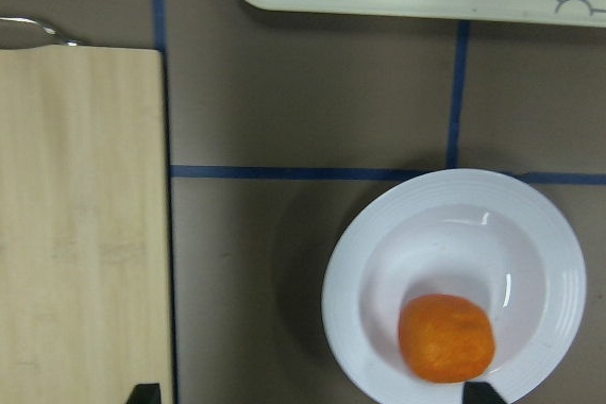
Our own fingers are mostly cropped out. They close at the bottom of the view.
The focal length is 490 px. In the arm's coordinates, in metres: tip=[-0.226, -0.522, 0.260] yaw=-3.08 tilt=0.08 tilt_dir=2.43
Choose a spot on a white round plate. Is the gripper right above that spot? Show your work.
White round plate: pixel (472, 233)
Where the gripper would land: (267, 233)
Error right in the picture ≈ 0.177 m
Error up in the picture ≈ -0.004 m
Picture right, in the arm's axes = (cos(yaw), sin(yaw)) = (cos(-3.08), sin(-3.08)) = (-0.998, -0.062)
Picture up, in the arm's axes = (-sin(yaw), cos(yaw)) = (0.062, -0.998)
Move = error right × picture right + error up × picture up = 0.177 × (-0.998, -0.062) + (-0.004) × (0.062, -0.998) = (-0.177, -0.007) m
New position = tip + move = (-0.226, -0.522) + (-0.177, -0.007) = (-0.403, -0.529) m
Length of the move = √((-0.177)² + (-0.007)²) = 0.177 m
Lined up (within 0.02 m)? 0.177 ≥ 0.02, so no
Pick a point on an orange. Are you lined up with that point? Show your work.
Orange: pixel (447, 341)
Where the gripper would land: (267, 233)
Error right in the picture ≈ 0.134 m
Error up in the picture ≈ -0.076 m
Picture right, in the arm's axes = (cos(yaw), sin(yaw)) = (cos(-3.08), sin(-3.08)) = (-0.998, -0.062)
Picture up, in the arm's axes = (-sin(yaw), cos(yaw)) = (0.062, -0.998)
Move = error right × picture right + error up × picture up = 0.134 × (-0.998, -0.062) + (-0.076) × (0.062, -0.998) = (-0.138, 0.068) m
New position = tip + move = (-0.226, -0.522) + (-0.138, 0.068) = (-0.364, -0.454) m
Length of the move = √((-0.138)² + 0.068²) = 0.154 m
Lined up (within 0.02 m)? 0.154 ≥ 0.02, so no
